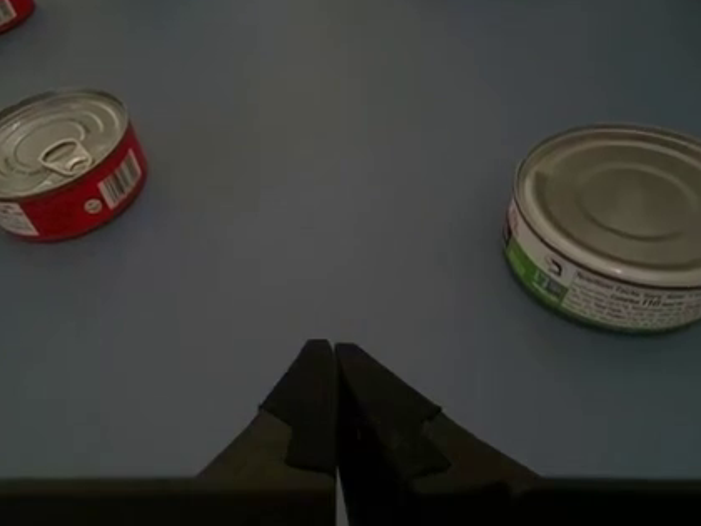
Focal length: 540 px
[request] How far is point [366, 338] from where the picture was taken? I need it in m. Roughly is fine.
[reply] 0.21
[request] How far away does point [683, 356] sit from the point where this was shot? I need it in m. Roughly is fine.
[reply] 0.20
[request] how far is point [5, 217] from point [683, 356] in real life
I need it in m. Roughly is fine.
[reply] 0.28
[request] Between point [131, 383] and point [5, 217], which is further from where the shot was taken?
[reply] point [5, 217]
[request] depth of point [458, 421]
I need it in m. Roughly is fine.
[reply] 0.19
[request] Find the depth of point [157, 470]. I need it in m. Roughly is fine.
[reply] 0.18
